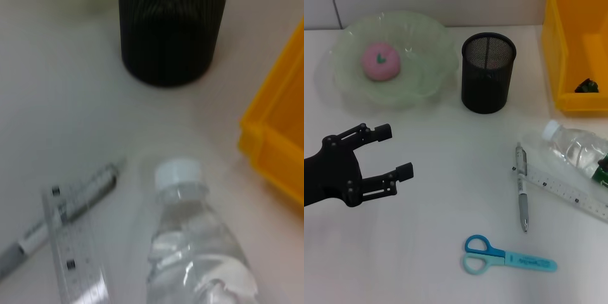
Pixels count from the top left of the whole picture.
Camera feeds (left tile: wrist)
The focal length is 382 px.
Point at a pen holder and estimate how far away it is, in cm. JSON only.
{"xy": [171, 38], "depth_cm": 27.8}
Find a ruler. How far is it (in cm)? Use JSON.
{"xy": [74, 260], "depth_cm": 25.2}
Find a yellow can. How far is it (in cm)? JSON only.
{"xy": [289, 126], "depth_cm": 28.5}
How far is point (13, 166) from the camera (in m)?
0.29
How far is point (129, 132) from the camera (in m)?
0.30
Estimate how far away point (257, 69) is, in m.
0.33
